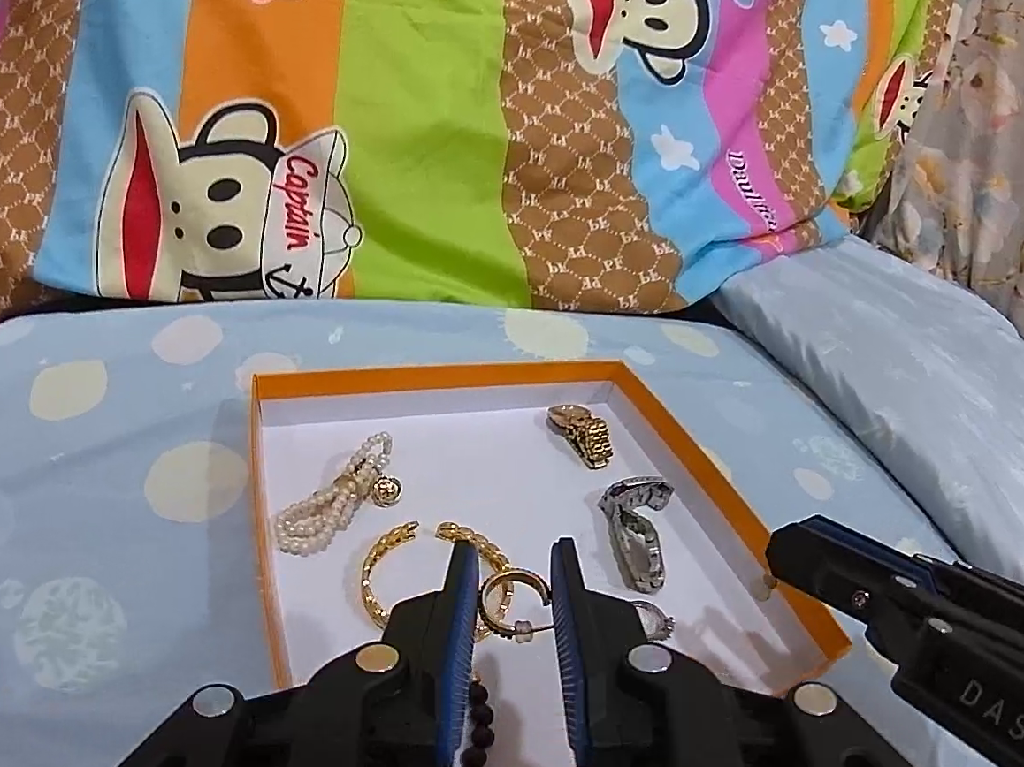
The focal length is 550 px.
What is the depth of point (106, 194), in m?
0.301
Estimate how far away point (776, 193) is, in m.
0.596
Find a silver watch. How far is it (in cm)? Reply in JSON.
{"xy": [636, 535], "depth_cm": 23.7}
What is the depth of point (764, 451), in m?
0.328
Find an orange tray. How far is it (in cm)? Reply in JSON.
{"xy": [692, 456], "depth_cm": 26.5}
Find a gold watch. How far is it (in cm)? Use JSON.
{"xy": [583, 435], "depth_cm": 28.3}
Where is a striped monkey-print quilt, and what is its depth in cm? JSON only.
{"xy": [423, 103], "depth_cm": 39.0}
